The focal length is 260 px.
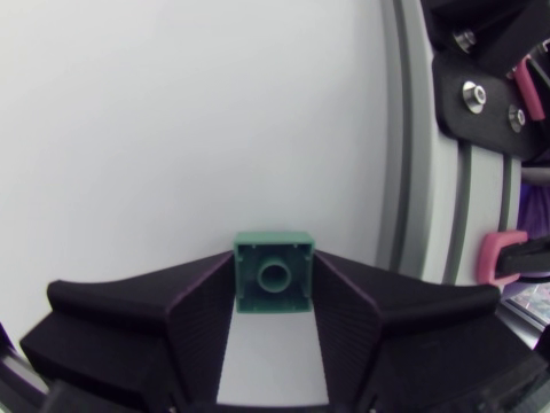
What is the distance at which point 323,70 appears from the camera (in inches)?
4.63

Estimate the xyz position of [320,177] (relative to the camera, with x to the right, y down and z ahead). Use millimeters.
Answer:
(22, -14, 123)

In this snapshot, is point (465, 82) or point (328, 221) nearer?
point (465, 82)

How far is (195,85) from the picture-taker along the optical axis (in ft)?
0.36

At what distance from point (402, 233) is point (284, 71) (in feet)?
0.32

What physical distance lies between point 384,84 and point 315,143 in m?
0.06

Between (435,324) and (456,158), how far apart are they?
7.9cm

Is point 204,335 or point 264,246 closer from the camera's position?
point 204,335

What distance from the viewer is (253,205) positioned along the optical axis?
120mm

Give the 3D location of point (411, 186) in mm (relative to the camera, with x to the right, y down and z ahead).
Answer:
(60, -8, 103)

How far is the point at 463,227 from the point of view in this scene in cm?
9.5

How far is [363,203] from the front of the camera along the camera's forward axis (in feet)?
0.42

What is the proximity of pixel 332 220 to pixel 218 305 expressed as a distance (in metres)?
0.07

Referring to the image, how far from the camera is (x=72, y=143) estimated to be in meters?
0.10

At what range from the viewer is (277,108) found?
11.7cm

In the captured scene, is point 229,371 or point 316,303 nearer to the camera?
point 316,303

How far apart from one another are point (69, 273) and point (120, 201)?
0.196ft

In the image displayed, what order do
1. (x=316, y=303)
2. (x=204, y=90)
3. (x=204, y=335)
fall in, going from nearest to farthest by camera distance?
1. (x=204, y=335)
2. (x=316, y=303)
3. (x=204, y=90)

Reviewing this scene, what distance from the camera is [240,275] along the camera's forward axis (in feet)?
0.32

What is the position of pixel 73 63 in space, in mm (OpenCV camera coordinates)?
(-117, -80, 99)

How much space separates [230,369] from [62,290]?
4.66 inches

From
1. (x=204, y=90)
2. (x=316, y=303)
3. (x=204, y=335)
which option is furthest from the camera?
(x=204, y=90)

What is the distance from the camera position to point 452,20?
0.240 ft
